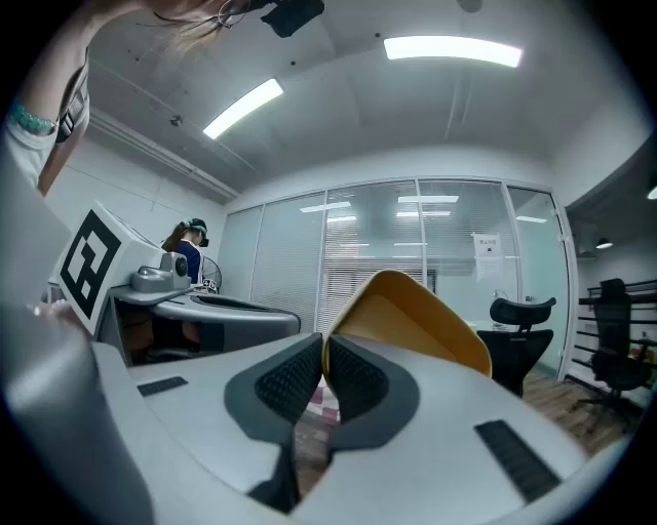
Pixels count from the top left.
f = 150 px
Prompt: How far away from the viewer does the point at (247, 270) sit, in m? Leave out the unit.
Response: 2.19

Prompt: Out of the point at (392, 265) and the point at (247, 189), which is closer in?
Response: point at (392, 265)

Prompt: In three-dimensional space, how far apart are the point at (247, 270) and the point at (424, 269), in m? Leave out the unit.
Response: 2.30

Prompt: The point at (424, 269) is how far from the camera, in m? Leave out the unit.
Response: 1.31

Prompt: Between the point at (454, 221) and the point at (330, 228), which is at greater depth?
Response: point at (330, 228)

